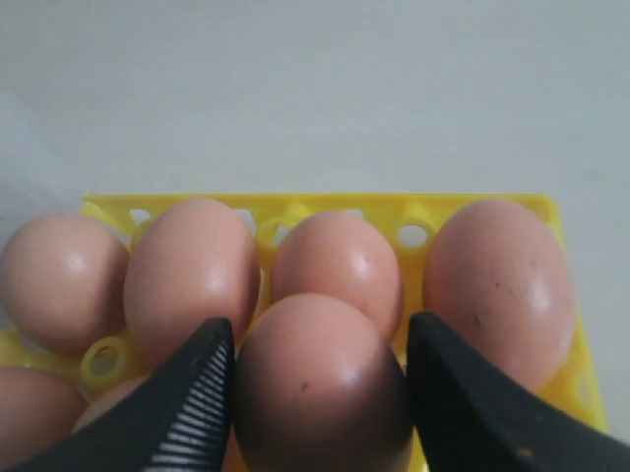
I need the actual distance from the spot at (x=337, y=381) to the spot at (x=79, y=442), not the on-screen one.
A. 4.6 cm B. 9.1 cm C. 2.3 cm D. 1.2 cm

A.

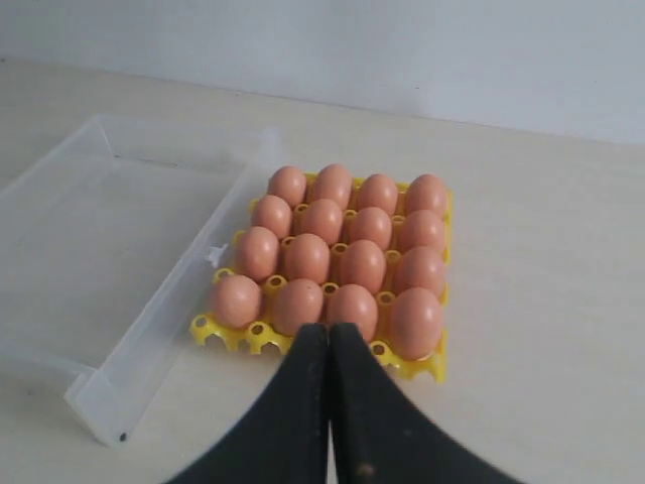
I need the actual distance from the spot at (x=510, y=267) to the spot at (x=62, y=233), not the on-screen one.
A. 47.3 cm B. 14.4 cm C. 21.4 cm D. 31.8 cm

A.

